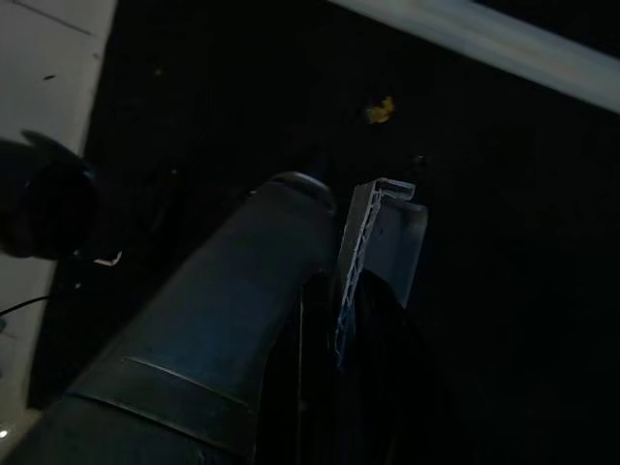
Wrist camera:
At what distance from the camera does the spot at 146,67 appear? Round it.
Around 61 centimeters.
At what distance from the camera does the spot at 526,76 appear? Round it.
Around 59 centimeters.
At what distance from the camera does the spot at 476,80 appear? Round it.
Around 59 centimeters.
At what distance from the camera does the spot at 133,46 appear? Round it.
Around 60 centimeters.
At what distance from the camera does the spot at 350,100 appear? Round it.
Around 61 centimeters.
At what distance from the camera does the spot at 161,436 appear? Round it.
Around 9 centimeters.
